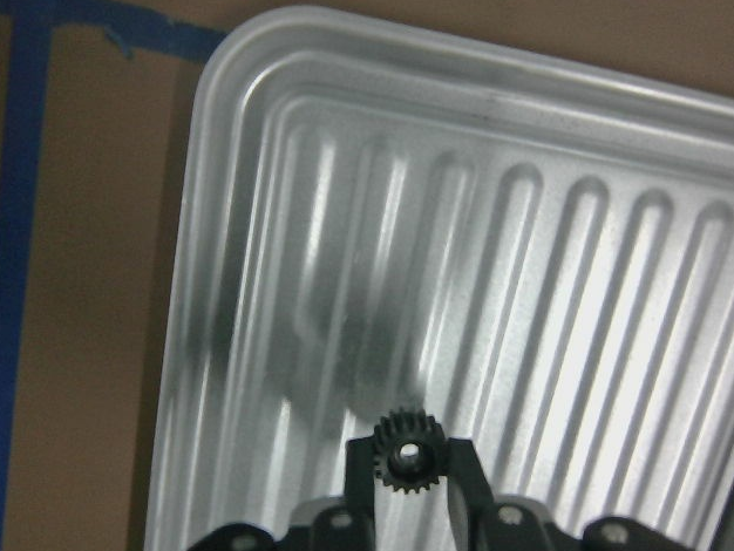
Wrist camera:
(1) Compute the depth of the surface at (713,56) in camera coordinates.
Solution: approx. 156mm
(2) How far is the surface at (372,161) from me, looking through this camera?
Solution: approx. 154mm
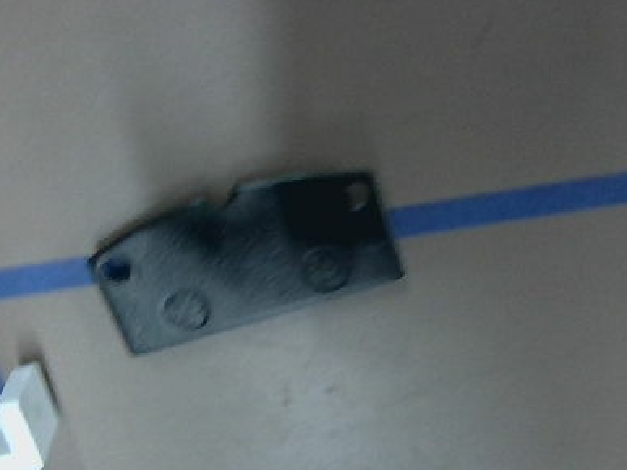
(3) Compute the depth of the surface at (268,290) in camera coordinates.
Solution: approx. 226mm
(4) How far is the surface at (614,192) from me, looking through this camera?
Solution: approx. 232mm
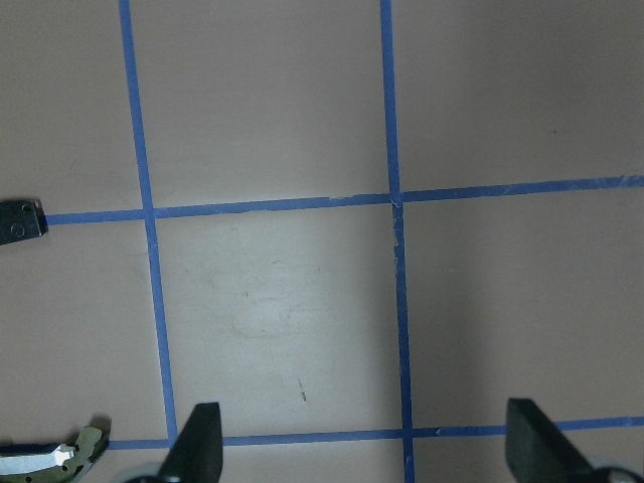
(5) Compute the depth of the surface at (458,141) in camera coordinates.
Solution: approx. 436mm
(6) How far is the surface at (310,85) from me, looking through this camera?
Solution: approx. 434mm
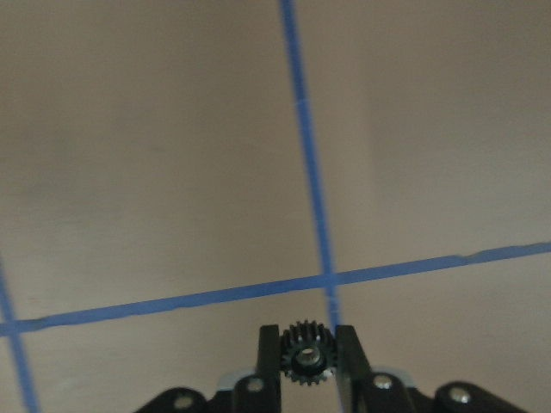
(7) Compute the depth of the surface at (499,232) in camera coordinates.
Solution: approx. 316mm
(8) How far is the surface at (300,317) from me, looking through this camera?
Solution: approx. 309mm
